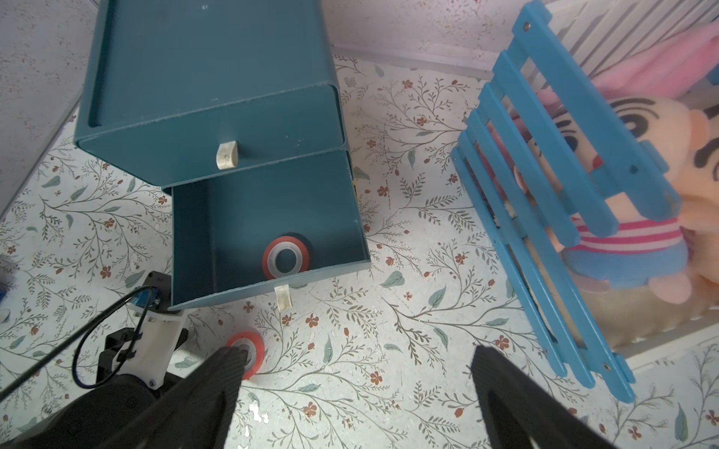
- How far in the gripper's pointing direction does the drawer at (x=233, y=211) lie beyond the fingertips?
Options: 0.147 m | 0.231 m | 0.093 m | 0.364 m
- 0.231 m
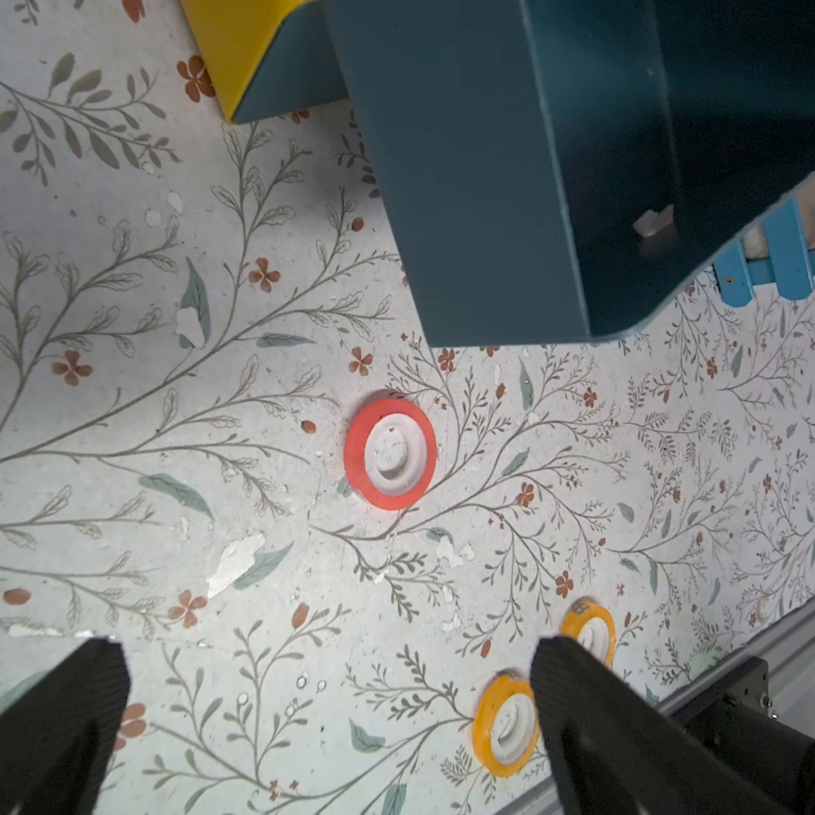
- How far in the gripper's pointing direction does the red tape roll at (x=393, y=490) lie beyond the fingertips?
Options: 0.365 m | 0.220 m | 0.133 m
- 0.133 m
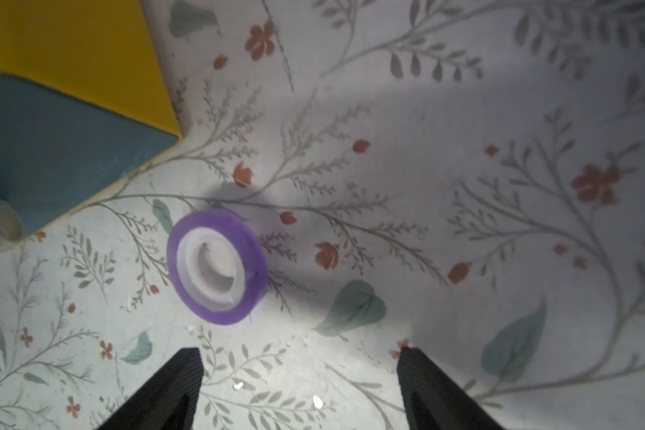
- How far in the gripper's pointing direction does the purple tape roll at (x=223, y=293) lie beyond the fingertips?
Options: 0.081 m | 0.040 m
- 0.040 m
